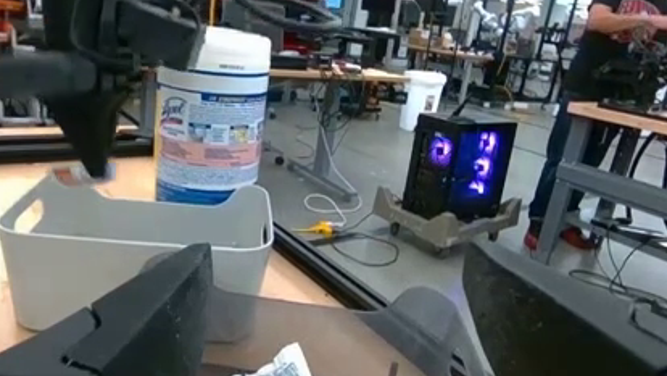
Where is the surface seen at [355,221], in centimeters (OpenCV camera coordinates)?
(11.7, 19.6, 309.9)

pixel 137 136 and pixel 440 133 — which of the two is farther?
pixel 440 133

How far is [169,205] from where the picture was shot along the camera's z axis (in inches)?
19.64

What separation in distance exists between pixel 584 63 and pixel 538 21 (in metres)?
2.872

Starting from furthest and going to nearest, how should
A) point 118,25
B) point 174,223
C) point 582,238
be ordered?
point 582,238 → point 174,223 → point 118,25

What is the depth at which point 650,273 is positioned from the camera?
2879 millimetres

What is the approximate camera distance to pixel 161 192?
1.674ft

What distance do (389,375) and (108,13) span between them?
32.9cm

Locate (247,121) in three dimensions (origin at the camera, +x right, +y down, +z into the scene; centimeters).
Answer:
(-8.8, -6.6, 51.8)

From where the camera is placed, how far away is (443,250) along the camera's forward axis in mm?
2936

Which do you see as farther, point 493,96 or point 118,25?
point 493,96

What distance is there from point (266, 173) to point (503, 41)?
2.891 m

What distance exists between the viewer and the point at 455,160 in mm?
2767

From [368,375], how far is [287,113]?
15.694 ft

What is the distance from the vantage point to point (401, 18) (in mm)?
4995

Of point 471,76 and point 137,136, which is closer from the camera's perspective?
point 137,136

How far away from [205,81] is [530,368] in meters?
0.432

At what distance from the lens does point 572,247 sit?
3061mm

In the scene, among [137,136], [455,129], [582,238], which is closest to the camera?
[137,136]

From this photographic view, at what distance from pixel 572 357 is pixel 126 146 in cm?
82.7

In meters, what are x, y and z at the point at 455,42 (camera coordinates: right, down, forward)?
(1.142, -1.383, 5.060)

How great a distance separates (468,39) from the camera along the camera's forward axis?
16.909 ft

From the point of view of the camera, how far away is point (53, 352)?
0.195ft
